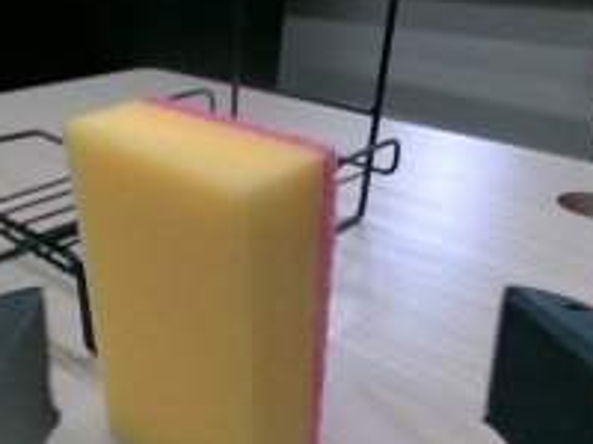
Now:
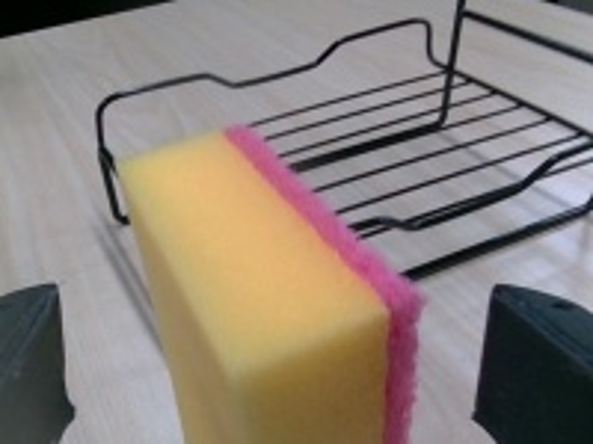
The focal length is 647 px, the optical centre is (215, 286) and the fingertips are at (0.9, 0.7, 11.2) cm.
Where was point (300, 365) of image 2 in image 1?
[278, 192]
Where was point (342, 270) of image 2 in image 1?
[282, 144]
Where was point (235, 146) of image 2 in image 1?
[159, 105]
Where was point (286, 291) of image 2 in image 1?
[253, 154]
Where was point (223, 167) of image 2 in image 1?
[159, 114]
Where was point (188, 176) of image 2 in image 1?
[135, 119]
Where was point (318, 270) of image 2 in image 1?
[267, 145]
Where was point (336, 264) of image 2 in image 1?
[277, 142]
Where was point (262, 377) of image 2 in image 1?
[257, 198]
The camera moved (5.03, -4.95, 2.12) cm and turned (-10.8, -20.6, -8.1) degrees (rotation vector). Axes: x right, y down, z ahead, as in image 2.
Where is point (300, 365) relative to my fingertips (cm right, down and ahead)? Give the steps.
Same point in image 1: (278, 192)
Lens distortion: small
Without the rotation = (278, 192) rotated by (10.8, 20.6, 8.1) degrees = (568, 73)
Parallax in y = 73 - 365 = -292 px
Pixels from centre = 73 - 286 = -213 px
Depth = (focal length * move down - pixels from centre * move ahead) / parallax = (647 * (-4.95) - (-213) * 2.12) / (-292) = (-3202.65 - (-451.56)) / (-292) = -2751.09 / (-292) = 9.4 cm
Right of the camera = (x - centre x) * depth / focal length = (300 - 215) * 9.4 / 647 = 1.2 cm
Down from the camera = (y - centre y) * depth / focal length = (365 - 286) * 9.4 / 647 = 1.1 cm
Offset = (right, down, depth) - fingertips = (1.2, 1.1, 9.4) - (0.9, 0.7, 11.2) = (0.3, 0.4, -1.8) cm
Would closing now pinch that exact spot? yes
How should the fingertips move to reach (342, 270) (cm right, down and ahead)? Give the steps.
Same point in image 1: (282, 144)
Lens distortion: small
Without the rotation = (282, 144) rotated by (10.8, 20.6, 8.1) degrees = (586, 13)
Parallax in y = 13 - 270 = -257 px
Pixels from centre = 13 - 286 = -273 px
Depth = (focal length * move down - pixels from centre * move ahead) / parallax = (647 * (-4.95) - (-273) * 2.12) / (-257) = (-3202.65 - (-578.76)) / (-257) = -2623.89 / (-257) = 10.2 cm
Right of the camera = (x - centre x) * depth / focal length = (342 - 215) * 10.2 / 647 = 2.0 cm
Down from the camera = (y - centre y) * depth / focal length = (270 - 286) * 10.2 / 647 = -0.3 cm
Offset = (right, down, depth) - fingertips = (2.0, -0.3, 10.2) - (0.9, 0.7, 11.2) = (1.1, -1.0, -1.0) cm
Would closing now pinch that exact spot? maybe
